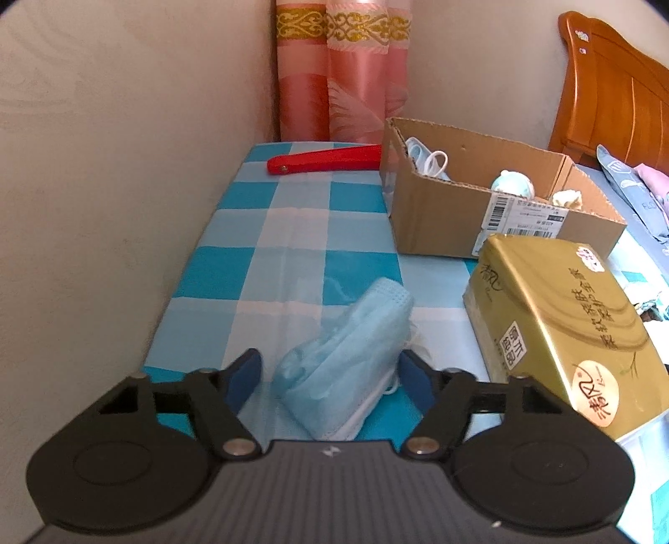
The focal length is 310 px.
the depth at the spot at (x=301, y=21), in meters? Maybe 0.374 m.
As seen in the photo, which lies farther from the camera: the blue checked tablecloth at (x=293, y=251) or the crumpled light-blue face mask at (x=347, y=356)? The blue checked tablecloth is the farther one.
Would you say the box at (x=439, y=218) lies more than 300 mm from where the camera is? No
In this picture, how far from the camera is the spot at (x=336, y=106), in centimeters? Roughly 44.5 cm from the viewpoint.
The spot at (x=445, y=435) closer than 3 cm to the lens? No
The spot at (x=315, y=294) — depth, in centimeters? 20.7 cm from the camera.
